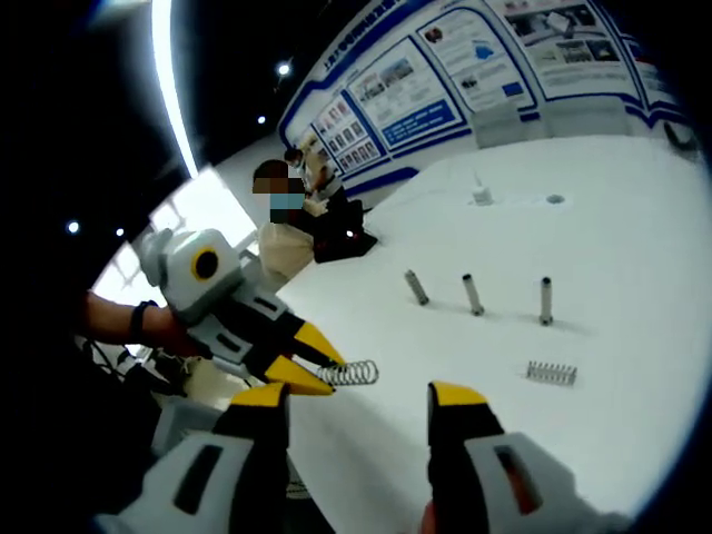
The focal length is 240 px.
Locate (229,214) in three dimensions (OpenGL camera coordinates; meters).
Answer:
(-2.398, 1.139, -3.736)

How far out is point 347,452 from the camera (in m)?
0.199

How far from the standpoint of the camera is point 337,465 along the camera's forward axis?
0.618ft

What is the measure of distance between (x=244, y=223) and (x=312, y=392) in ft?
14.573

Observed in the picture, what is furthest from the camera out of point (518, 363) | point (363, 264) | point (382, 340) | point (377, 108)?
point (377, 108)

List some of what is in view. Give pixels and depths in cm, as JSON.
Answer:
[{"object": "held spring", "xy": [350, 374], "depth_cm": 15.1}]

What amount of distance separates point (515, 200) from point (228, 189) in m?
4.541

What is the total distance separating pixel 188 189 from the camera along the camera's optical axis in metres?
3.232

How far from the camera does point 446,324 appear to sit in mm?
277

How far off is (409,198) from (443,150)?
184.8 centimetres

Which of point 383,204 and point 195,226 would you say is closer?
point 383,204

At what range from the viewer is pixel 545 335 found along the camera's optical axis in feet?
0.585

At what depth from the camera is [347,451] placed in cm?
20.0

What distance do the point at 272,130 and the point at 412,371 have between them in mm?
5196

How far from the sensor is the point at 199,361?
2850 millimetres

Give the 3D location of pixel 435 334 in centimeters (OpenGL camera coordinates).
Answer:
(9.4, -7.3, -27.4)

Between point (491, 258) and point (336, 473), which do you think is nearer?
point (336, 473)

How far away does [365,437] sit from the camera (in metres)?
0.206
